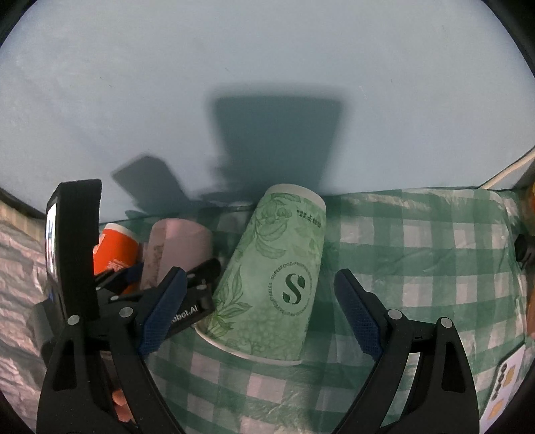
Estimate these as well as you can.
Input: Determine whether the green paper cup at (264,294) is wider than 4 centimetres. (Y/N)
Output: Y
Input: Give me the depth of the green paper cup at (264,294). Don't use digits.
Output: Twelve centimetres
